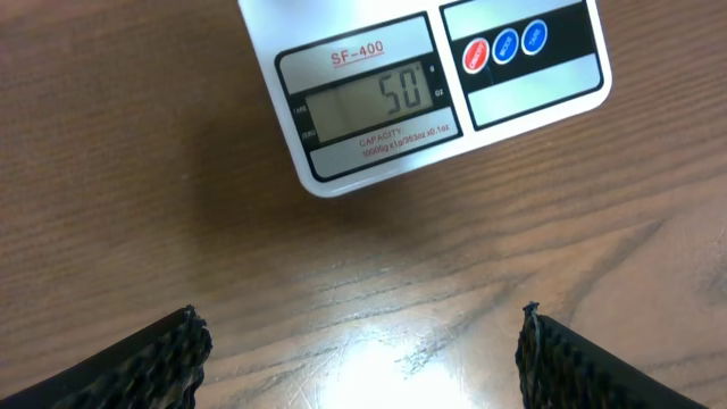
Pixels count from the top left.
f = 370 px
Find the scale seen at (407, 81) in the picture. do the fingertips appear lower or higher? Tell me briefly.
In the picture, the fingertips appear lower than the scale seen at (407, 81).

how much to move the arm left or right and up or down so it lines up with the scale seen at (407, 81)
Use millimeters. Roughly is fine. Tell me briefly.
The move is 18mm to the right and 51mm up.

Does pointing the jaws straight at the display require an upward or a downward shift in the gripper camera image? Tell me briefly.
Needs to go up.

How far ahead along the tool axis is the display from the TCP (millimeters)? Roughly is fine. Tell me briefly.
88mm from the fingertips.

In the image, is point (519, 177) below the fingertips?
No.

